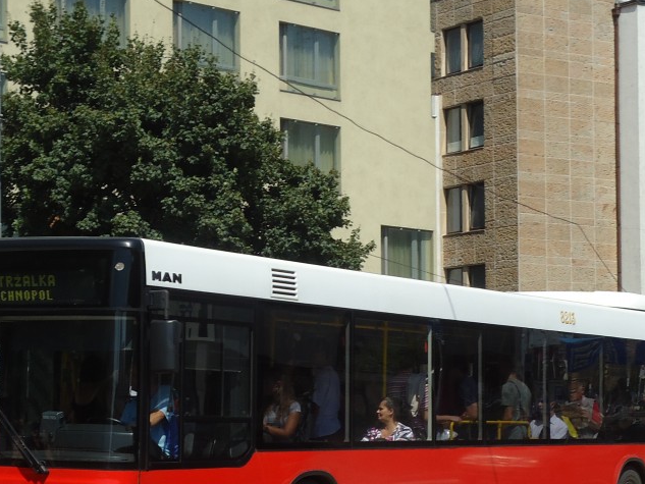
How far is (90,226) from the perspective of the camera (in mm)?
27876

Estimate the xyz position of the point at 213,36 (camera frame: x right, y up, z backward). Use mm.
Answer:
(-3028, 5706, -41018)

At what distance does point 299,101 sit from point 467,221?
17.6m

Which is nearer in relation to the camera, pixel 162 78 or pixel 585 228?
pixel 162 78

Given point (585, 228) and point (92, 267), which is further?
point (585, 228)

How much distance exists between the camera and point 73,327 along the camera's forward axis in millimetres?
10482

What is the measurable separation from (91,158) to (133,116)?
142 centimetres

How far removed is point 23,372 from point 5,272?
783 millimetres

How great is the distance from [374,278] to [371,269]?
30.9 metres

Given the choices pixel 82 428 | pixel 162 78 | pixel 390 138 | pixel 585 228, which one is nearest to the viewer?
pixel 82 428

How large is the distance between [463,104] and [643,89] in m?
7.10

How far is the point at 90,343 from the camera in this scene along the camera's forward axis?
34.1 feet

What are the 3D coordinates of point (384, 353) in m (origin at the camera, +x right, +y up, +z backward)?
(0.55, -0.98, -12.92)

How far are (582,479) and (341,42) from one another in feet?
97.2

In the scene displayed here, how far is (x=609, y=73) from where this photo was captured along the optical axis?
58.2 metres

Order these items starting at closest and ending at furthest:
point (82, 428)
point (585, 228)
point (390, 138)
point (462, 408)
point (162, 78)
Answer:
1. point (82, 428)
2. point (462, 408)
3. point (162, 78)
4. point (390, 138)
5. point (585, 228)

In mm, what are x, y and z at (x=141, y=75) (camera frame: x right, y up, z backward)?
(-3424, 3129, -27841)

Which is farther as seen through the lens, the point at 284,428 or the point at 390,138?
the point at 390,138

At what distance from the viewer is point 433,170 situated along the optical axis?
45.8 meters

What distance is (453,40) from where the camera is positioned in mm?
60085

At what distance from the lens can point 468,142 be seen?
193ft

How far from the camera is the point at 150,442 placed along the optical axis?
1033 centimetres

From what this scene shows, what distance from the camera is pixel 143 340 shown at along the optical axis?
33.9 ft
